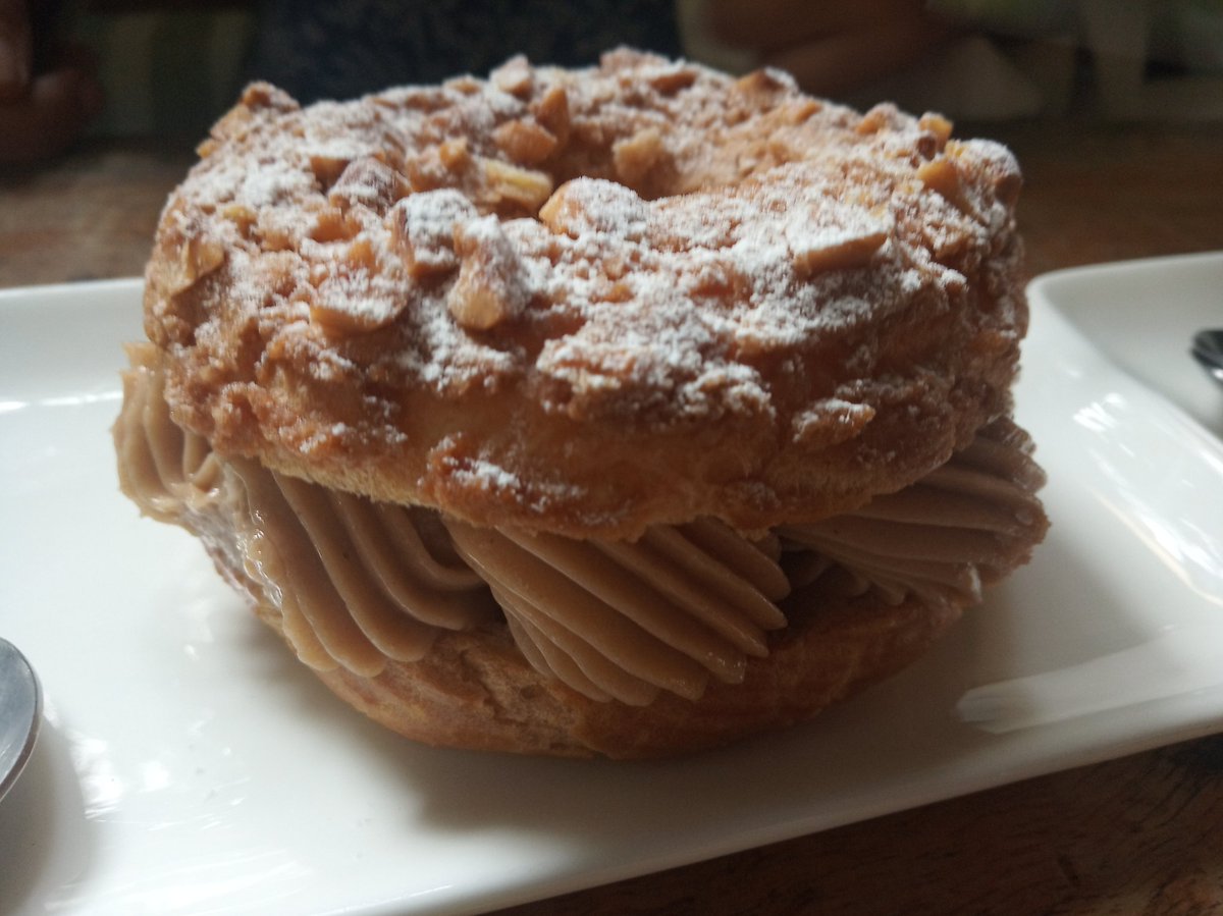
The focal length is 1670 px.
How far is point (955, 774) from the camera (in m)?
0.168
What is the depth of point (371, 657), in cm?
17.4
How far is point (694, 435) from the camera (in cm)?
15.8
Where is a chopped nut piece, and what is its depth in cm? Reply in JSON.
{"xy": [487, 276], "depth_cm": 15.9}
